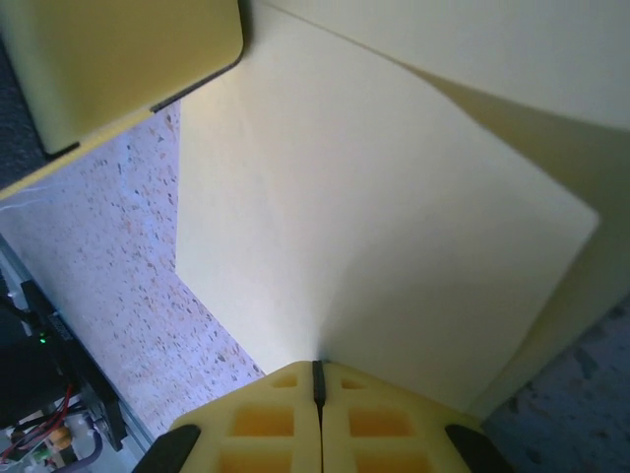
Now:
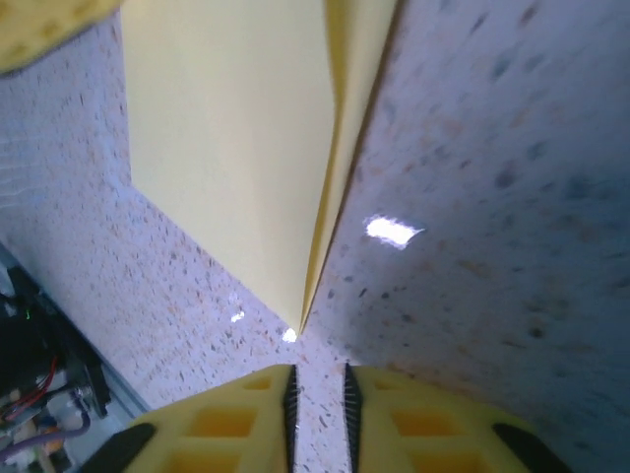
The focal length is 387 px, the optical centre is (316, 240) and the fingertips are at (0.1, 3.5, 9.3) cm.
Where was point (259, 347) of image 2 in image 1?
out of view
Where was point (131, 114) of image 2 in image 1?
[182, 207]
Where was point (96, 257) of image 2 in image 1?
[123, 314]
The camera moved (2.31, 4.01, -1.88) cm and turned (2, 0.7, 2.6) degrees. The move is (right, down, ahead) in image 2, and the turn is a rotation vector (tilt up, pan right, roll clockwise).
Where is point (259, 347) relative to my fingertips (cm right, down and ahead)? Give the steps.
In image 1: out of view, so can't triangulate
Depth ≈ 13.0 cm
Right of the camera = (x - centre x) * depth / focal length = (259 - 316) * 13.0 / 387 = -1.9 cm
Down from the camera = (y - centre y) * depth / focal length = (347 - 240) * 13.0 / 387 = 3.6 cm
Offset = (right, down, depth) - fingertips = (-1.9, 3.6, 13.0) - (0.1, 3.5, 9.3) = (-2.0, 0.1, 3.7) cm
Between the fingers? no
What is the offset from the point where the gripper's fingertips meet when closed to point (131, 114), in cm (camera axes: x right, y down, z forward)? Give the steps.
In image 1: (182, 207)
Lens distortion: small
With the camera's turn undone = (182, 207) rotated by (-2, -0.7, -2.6) degrees = (176, 227)
Disparity in y = 227 - 114 = 113 px
Pixels from centre = 227 - 240 = -13 px
Depth = (focal length * move down - pixels from centre * move ahead) / disparity = (387 * 4.01 - (-13) * (-1.88)) / 113 = (1551.87 - 24.44) / 113 = 1527.43 / 113 = 13.5 cm
Right of the camera = (x - centre x) * depth / focal length = (131 - 316) * 13.5 / 387 = -6.5 cm
Down from the camera = (y - centre y) * depth / focal length = (114 - 240) * 13.5 / 387 = -4.4 cm
Offset = (right, down, depth) - fingertips = (-6.5, -4.4, 13.5) - (0.1, 3.5, 9.3) = (-6.6, -7.9, 4.2) cm
Between the fingers? no
